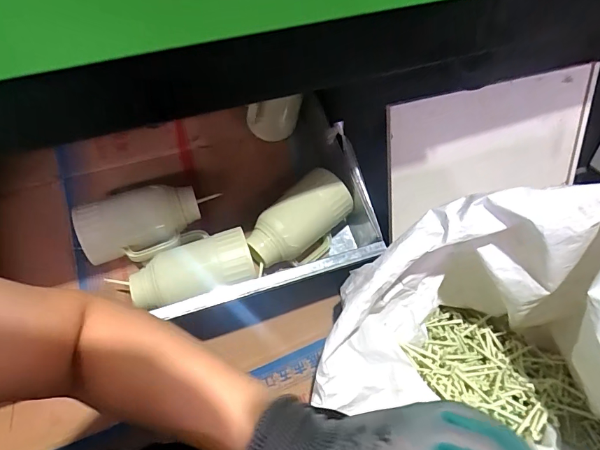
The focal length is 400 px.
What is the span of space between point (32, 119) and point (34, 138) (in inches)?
1.96

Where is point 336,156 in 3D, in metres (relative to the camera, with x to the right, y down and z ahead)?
(0.101, -0.193, 1.107)

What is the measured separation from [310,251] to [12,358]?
0.724 metres

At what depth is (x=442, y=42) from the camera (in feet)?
2.058

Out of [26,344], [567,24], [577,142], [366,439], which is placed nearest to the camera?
[366,439]

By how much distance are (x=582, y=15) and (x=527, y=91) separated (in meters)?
0.175

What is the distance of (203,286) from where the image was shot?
2.652 ft

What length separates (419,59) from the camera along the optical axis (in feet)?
2.163

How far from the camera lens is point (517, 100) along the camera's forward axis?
921 mm

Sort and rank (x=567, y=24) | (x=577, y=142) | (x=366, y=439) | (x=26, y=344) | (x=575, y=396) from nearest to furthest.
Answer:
1. (x=366, y=439)
2. (x=26, y=344)
3. (x=567, y=24)
4. (x=575, y=396)
5. (x=577, y=142)

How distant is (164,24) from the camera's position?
368mm

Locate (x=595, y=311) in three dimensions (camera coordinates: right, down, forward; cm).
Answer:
(48.6, 14.2, 65.0)

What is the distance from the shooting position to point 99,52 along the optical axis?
0.401 m

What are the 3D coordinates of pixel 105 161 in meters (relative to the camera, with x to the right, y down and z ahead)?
(-0.530, -0.172, 1.077)

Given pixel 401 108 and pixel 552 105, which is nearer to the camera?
pixel 401 108

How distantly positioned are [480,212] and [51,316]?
64.2 cm

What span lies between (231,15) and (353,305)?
1.661 feet

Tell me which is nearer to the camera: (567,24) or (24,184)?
(567,24)

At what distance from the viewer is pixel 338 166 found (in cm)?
113.8

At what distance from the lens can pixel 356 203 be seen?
0.914 meters

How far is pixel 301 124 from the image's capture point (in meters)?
1.047

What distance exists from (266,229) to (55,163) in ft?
1.836

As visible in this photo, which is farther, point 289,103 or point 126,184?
point 126,184
